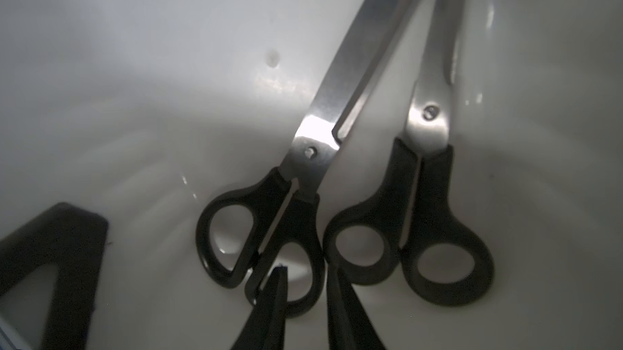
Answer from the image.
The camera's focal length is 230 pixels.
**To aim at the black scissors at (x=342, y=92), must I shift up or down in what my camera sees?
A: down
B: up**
B

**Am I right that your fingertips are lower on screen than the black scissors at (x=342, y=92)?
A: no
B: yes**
B

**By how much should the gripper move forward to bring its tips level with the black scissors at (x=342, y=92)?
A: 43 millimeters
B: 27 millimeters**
B

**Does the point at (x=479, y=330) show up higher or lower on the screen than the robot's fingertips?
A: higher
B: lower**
B

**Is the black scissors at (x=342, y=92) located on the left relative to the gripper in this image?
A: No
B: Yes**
A

